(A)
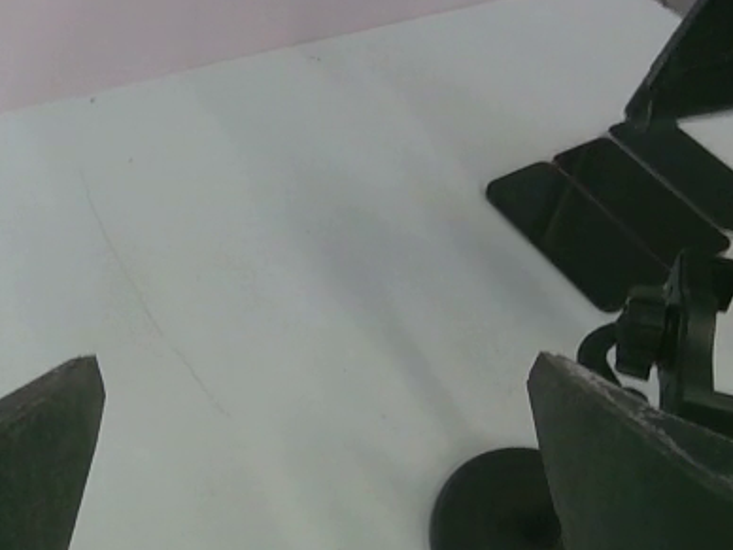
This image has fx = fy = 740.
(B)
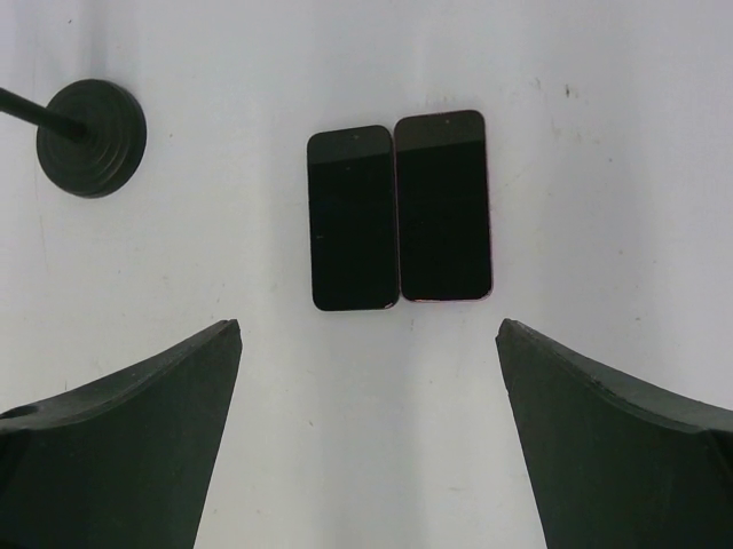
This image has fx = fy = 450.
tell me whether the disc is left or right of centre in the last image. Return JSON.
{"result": "left"}

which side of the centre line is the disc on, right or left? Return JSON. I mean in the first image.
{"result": "right"}

